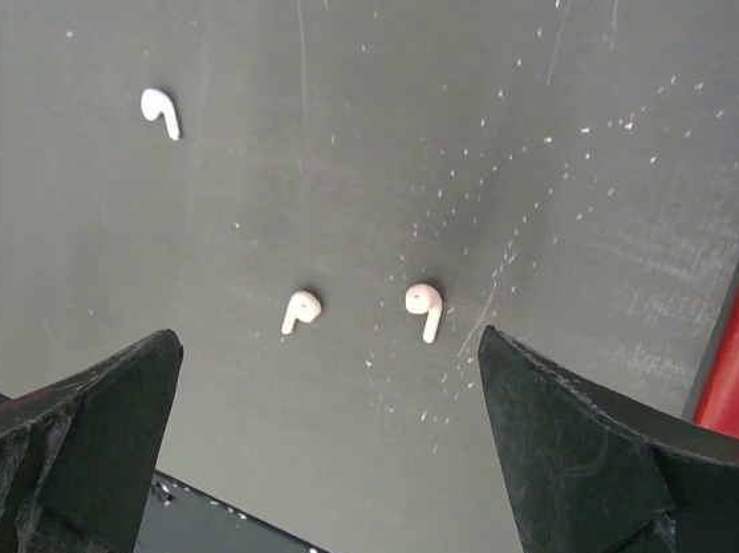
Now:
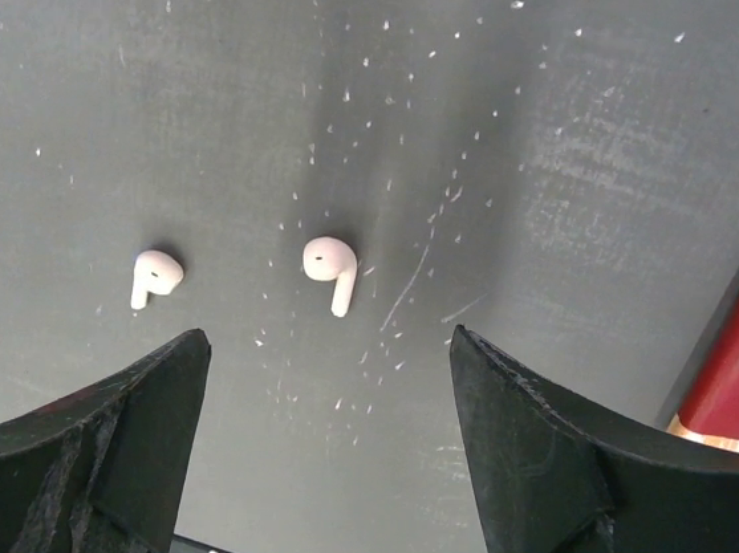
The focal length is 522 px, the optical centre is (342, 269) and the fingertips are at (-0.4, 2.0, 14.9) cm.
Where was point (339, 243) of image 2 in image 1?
[430, 288]
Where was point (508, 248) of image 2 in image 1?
[549, 296]
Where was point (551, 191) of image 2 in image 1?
[577, 256]
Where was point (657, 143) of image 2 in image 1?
[647, 225]
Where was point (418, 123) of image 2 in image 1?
[485, 211]
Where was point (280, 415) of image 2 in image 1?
[379, 424]
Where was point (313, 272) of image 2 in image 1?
[412, 307]
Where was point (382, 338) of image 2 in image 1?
[459, 362]
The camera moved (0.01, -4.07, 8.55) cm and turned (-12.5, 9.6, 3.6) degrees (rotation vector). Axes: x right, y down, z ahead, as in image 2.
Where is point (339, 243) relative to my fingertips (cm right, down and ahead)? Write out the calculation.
Same point in image 1: (430, 288)
Lens distortion: small
With the camera's turn undone = (430, 288) rotated by (12.5, -9.6, -3.6) degrees = (340, 171)
Parallax in y = 171 − 243 = -72 px
Pixels from centre = 171 − 269 = -98 px
Depth = (focal length × move down − pixels from centre × move ahead) ÷ parallax = (522 × (-4.07) − (-98) × 8.55) ÷ (-72) = (-2124.54 − (-837.9)) ÷ (-72) = -1286.64 ÷ (-72) = 17.9 cm
Right of the camera = (x − centre x) × depth ÷ focal length = (339 − 342) × 17.9 ÷ 522 = -0.1 cm
Down from the camera = (y − centre y) × depth ÷ focal length = (243 − 269) × 17.9 ÷ 522 = -0.9 cm
Offset = (right, down, depth) − fingertips = (-0.1, -0.9, 17.9) − (-0.4, 2.0, 14.9) = (0.3, -2.9, 3.0) cm
Between the fingers? no
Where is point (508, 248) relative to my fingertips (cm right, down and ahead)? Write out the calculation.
Same point in image 1: (549, 296)
Lens distortion: small
With the camera's turn undone = (549, 296) rotated by (12.5, -9.6, -3.6) degrees = (453, 173)
Parallax in y = 173 − 248 = -75 px
Pixels from centre = 173 − 269 = -96 px
Depth = (focal length × move down − pixels from centre × move ahead) ÷ parallax = (522 × (-4.07) − (-96) × 8.55) ÷ (-75) = (-2124.54 − (-820.8)) ÷ (-75) = -1303.74 ÷ (-75) = 17.4 cm
Right of the camera = (x − centre x) × depth ÷ focal length = (508 − 342) × 17.4 ÷ 522 = 5.5 cm
Down from the camera = (y − centre y) × depth ÷ focal length = (248 − 269) × 17.4 ÷ 522 = -0.7 cm
Offset = (right, down, depth) − fingertips = (5.5, -0.7, 17.4) − (-0.4, 2.0, 14.9) = (5.9, -2.7, 2.5) cm
Between the fingers? no
